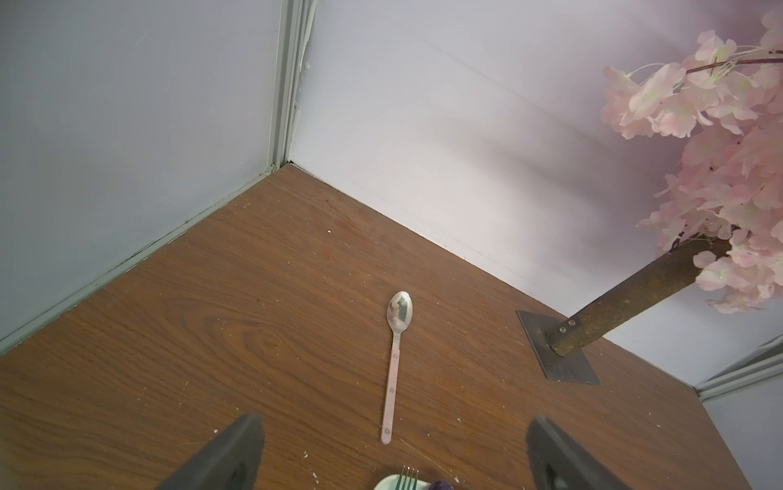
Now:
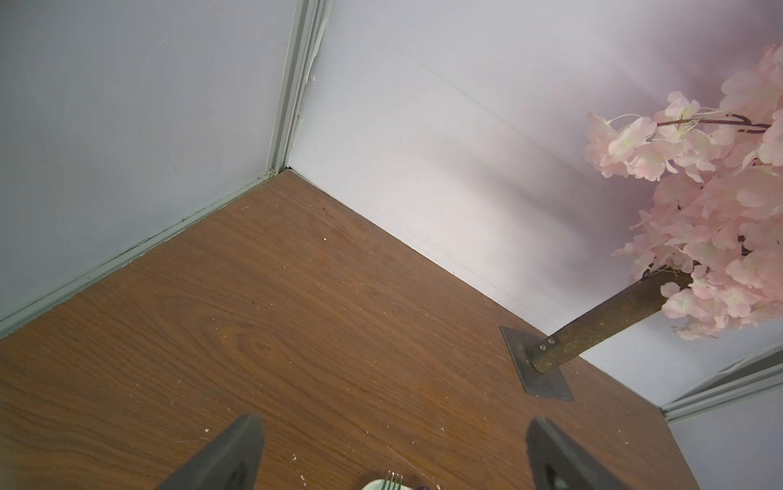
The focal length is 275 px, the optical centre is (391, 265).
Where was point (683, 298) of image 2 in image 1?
[720, 268]
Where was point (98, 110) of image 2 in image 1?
[83, 112]
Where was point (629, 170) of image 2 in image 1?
[654, 128]
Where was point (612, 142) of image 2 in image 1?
[633, 96]
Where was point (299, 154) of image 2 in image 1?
[299, 147]
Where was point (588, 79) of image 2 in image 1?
[602, 35]
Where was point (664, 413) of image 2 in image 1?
[699, 392]
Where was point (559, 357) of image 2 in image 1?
[581, 340]
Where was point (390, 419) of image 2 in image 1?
[404, 412]
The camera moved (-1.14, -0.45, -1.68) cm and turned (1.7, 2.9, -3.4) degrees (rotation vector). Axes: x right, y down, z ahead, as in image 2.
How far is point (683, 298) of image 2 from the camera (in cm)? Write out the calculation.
Match in image 1: (720, 268)
Lens distortion: small
Without the rotation = (720, 268) rotated by (-1.7, -2.9, 3.4) degrees = (688, 294)
Parallax in x = 688 - 683 = 5 px, too small to triangulate
Estimated depth ≈ 35.8 cm
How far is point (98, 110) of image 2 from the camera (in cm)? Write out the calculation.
Match in image 1: (83, 112)
Lens distortion: small, but non-square pixels can throw off triangulation
Estimated depth ≈ 27.1 cm
